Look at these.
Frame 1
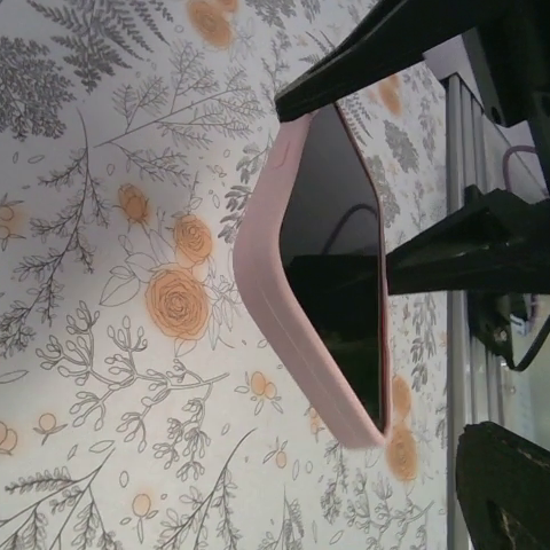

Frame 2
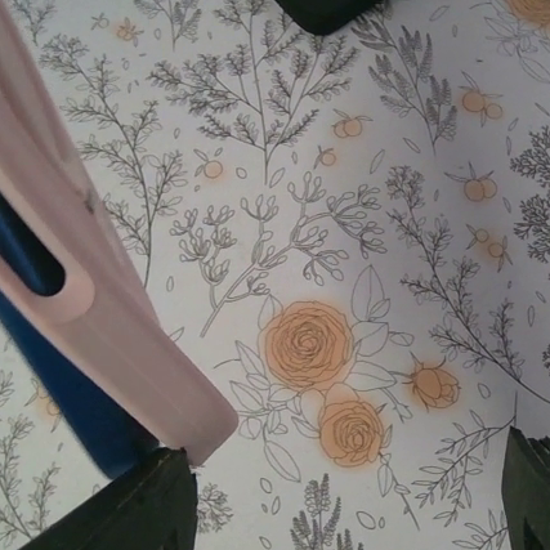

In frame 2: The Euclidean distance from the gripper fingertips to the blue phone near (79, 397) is five centimetres.
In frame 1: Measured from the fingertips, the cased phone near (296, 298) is four centimetres away.
